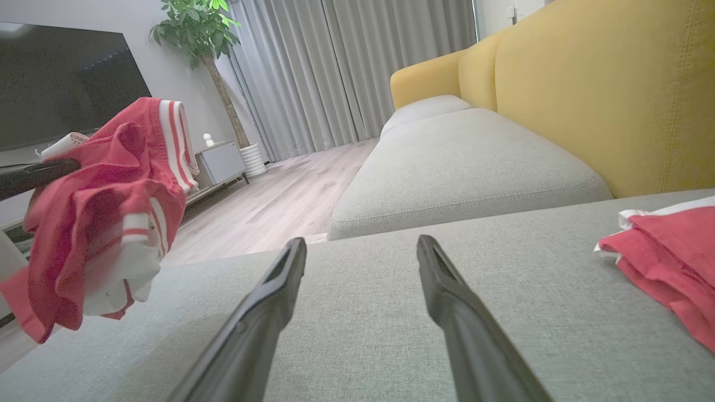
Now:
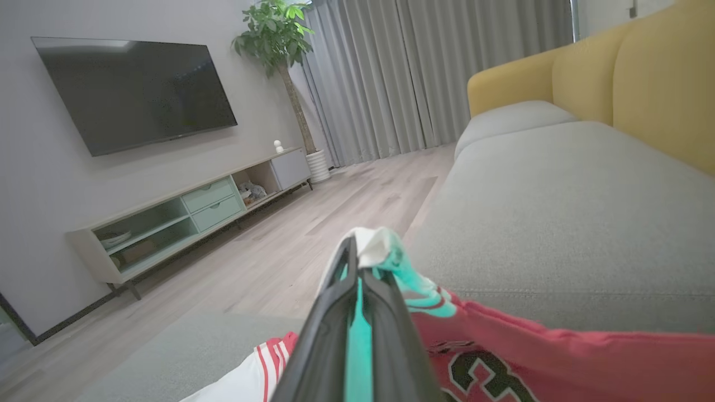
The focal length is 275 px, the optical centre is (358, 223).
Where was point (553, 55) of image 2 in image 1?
[458, 56]
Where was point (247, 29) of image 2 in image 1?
[166, 17]
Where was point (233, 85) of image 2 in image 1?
[154, 75]
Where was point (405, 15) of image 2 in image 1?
[330, 14]
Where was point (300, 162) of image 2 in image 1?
[233, 155]
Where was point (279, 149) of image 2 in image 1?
[209, 143]
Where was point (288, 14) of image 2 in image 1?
[211, 5]
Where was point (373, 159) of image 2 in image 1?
[309, 152]
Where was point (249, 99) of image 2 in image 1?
[173, 90]
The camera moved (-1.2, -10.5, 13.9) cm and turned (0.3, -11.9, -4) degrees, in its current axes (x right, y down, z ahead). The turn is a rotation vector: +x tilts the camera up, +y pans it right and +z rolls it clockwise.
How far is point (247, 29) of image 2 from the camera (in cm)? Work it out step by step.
In image 1: (166, 17)
Lens distortion: too large to triangulate
Depth ≈ 282.9 cm
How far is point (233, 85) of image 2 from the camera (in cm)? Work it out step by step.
In image 1: (154, 75)
Lens distortion: small
Corrected for the turn = (154, 75) rotated by (-0.3, 11.9, 4) degrees = (241, 83)
Disparity in x = 241 - 233 = 8 px, too small to triangulate
Depth ≈ 265.8 cm
